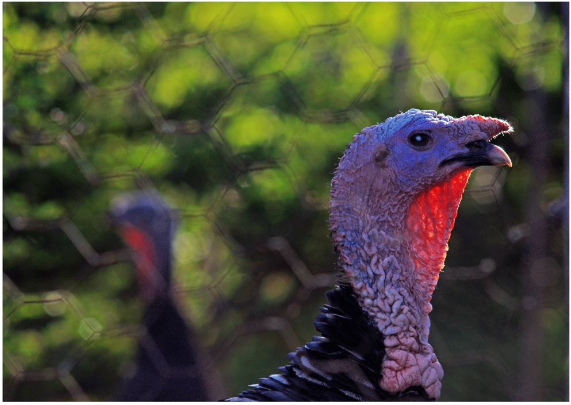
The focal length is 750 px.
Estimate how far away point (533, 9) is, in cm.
71.1
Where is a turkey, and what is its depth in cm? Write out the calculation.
Position in the image: (387, 261)
Edges: (336, 398), (440, 114)
Span in the image = sqrt((440 - 336)^2 + (398 - 114)^2) = 302 px
Physical span ≈ 20.0 cm
Distance = focal length * physical span / span in the image = 750 * 20.0 / 302 = 49.7 cm
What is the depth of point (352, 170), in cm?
50.9
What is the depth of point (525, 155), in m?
0.720
